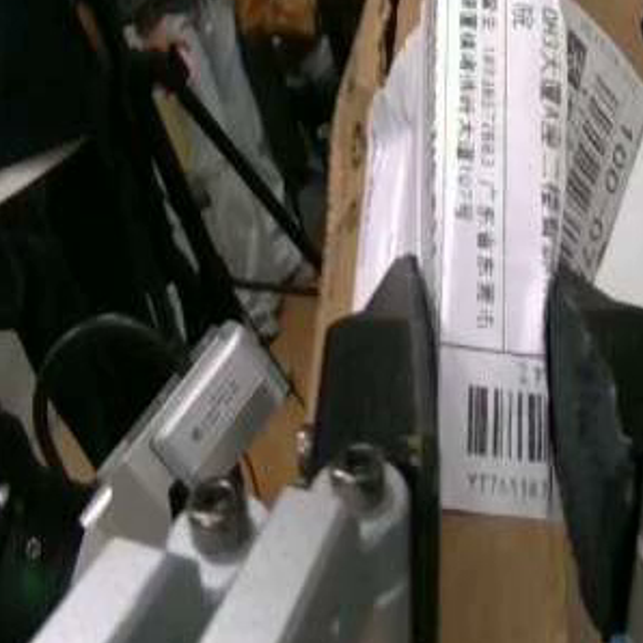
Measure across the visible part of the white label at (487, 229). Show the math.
Physical size ~ 2.2 cm
Endpoints: (433, 229), (560, 231)
Size in pixels = sqrt((560 - 433)**2 + (231 - 229)**2) = 127 px
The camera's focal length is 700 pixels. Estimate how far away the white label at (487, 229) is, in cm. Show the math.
Distance from the camera = focal length * physical size / size in pixels = 700 * 2.2 / 127 = 12.1 cm
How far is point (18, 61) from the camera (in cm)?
81.4
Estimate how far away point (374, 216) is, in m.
0.16
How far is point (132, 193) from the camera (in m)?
0.95
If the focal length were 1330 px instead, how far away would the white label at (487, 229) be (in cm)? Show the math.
Distance from the camera = focal length * physical size / size in pixels = 1330 * 2.2 / 127 = 23.0 cm
